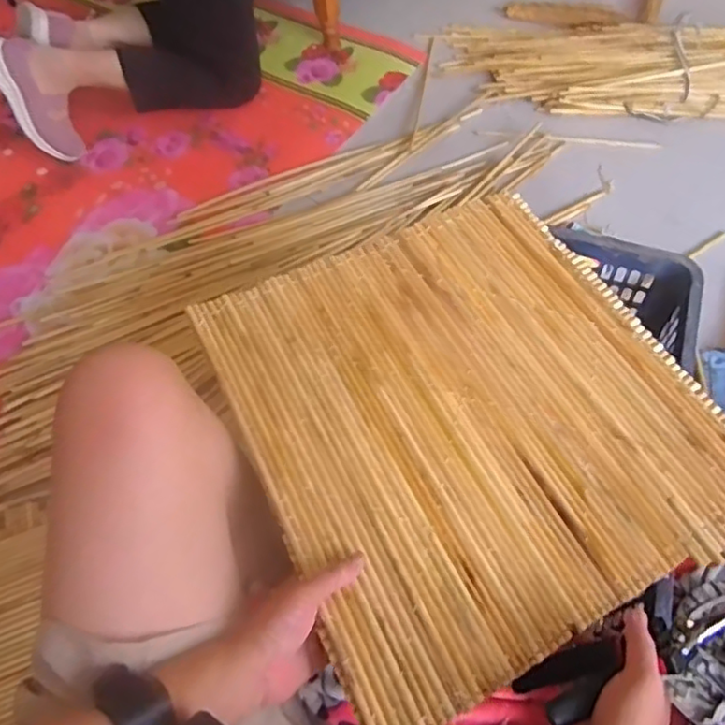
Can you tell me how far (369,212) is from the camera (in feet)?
3.864

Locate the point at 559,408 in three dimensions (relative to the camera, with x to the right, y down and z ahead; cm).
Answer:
(20.2, 4.6, 60.1)

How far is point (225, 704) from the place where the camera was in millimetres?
444

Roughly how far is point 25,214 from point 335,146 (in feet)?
2.125

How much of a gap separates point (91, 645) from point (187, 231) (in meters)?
0.882

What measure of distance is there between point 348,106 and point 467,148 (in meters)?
0.303

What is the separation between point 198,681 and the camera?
43.9cm

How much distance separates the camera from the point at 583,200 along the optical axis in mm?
1169

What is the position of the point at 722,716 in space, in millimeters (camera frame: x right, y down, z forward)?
(425, 415, 699)

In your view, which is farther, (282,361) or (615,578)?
(282,361)

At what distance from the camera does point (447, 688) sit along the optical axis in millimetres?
476

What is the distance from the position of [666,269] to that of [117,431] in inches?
25.14

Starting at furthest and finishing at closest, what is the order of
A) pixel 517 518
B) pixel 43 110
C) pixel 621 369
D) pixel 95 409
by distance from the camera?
pixel 43 110 > pixel 621 369 > pixel 517 518 > pixel 95 409

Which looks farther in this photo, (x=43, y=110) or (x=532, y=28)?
(x=532, y=28)

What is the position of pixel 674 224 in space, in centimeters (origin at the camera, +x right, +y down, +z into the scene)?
(62.2, -27.4, 113.2)

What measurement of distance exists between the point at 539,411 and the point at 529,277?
0.179 metres

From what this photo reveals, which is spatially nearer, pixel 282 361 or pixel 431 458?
pixel 431 458

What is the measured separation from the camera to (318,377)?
634mm

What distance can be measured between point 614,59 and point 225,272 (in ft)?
3.262

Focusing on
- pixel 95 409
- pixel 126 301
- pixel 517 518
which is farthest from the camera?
pixel 126 301

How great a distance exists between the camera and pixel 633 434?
1.920 ft

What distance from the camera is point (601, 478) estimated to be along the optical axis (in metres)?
0.563

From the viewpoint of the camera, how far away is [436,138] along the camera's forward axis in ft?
4.197
